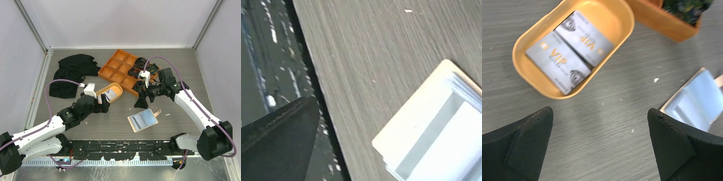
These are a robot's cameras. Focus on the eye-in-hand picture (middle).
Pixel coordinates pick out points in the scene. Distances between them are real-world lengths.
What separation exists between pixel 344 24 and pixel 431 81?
4.37 inches

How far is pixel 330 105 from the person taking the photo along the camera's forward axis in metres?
0.373

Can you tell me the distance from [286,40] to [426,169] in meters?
0.202

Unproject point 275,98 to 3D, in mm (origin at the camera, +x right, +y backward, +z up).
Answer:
(-86, -410, -7)

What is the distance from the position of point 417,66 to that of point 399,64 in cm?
1.8

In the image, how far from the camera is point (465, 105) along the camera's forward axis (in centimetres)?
28.6

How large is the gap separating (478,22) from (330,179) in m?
0.203

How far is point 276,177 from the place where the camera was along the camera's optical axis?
0.392 ft

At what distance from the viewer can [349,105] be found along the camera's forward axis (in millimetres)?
361

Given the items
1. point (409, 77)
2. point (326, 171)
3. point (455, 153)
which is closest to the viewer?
point (455, 153)

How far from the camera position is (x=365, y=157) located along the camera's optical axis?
1.152ft

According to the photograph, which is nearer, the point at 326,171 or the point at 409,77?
the point at 409,77

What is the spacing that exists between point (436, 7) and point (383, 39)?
58mm

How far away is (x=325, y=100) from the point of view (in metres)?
0.376

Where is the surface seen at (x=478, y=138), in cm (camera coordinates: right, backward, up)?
(9.1, -28.0, -3.7)

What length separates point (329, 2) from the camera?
0.374 meters

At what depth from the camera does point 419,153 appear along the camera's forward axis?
0.306 metres

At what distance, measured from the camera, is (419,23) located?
1.051ft

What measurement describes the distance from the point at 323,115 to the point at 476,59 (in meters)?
0.163

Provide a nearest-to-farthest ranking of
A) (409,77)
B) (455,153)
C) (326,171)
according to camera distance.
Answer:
(455,153)
(409,77)
(326,171)

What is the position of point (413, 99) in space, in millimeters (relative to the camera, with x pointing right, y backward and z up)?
(45, -310, -7)

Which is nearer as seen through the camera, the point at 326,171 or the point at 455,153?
the point at 455,153
